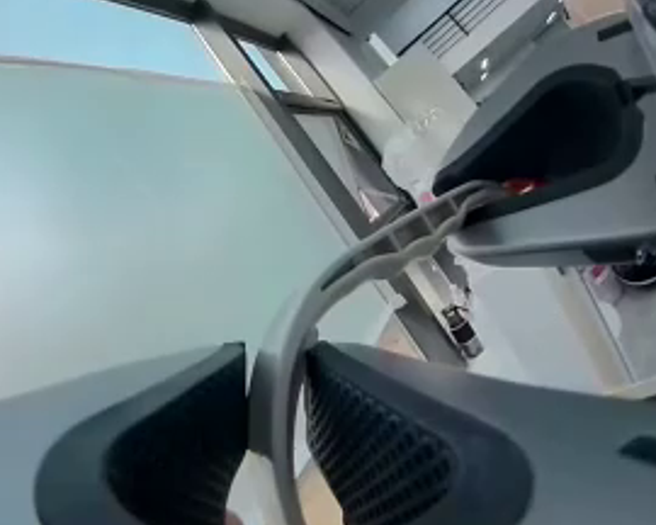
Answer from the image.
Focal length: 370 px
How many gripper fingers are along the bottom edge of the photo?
There are two gripper fingers along the bottom edge.
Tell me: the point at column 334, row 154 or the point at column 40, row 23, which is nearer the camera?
The point at column 40, row 23.
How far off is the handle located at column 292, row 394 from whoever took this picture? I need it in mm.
Approx. 105 millimeters.
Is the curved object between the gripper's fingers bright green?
No, the curved object between the gripper's fingers is grey.
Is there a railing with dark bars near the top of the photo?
Yes, a railing with dark bars can be seen near the top.
